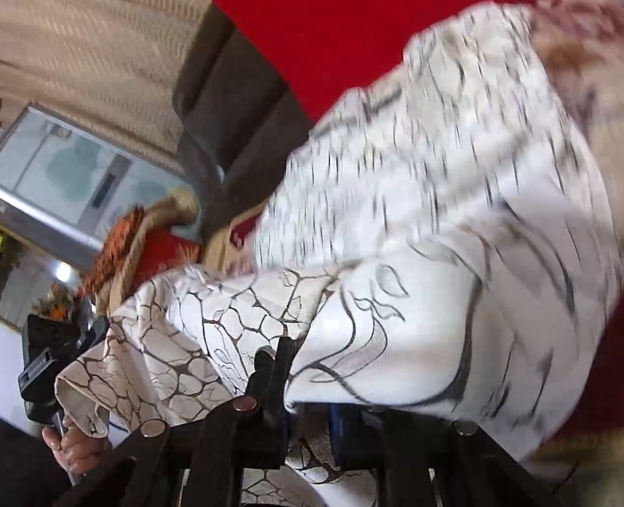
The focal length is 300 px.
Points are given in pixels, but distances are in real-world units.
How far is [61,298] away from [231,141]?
4.008 ft

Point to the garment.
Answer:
(421, 240)

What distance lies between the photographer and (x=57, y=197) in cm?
96.9

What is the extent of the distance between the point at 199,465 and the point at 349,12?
57.9cm

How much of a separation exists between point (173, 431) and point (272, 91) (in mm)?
728

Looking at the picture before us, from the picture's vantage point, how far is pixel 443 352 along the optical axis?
71 mm

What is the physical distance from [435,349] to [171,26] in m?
1.15

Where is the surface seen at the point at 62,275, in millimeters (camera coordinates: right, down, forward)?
(-1308, 101, 1167)

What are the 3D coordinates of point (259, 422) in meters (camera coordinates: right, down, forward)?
(-0.015, 0.048, 0.074)

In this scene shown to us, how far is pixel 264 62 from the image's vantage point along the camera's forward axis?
594mm

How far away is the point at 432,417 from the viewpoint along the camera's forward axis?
7.0cm

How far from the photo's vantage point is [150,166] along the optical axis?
124.7cm

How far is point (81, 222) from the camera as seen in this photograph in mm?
1025

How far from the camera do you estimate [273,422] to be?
0.243 feet

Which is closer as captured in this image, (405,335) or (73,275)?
(405,335)

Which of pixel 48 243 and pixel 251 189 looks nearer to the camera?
pixel 251 189

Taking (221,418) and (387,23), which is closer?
(221,418)

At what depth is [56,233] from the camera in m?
1.01
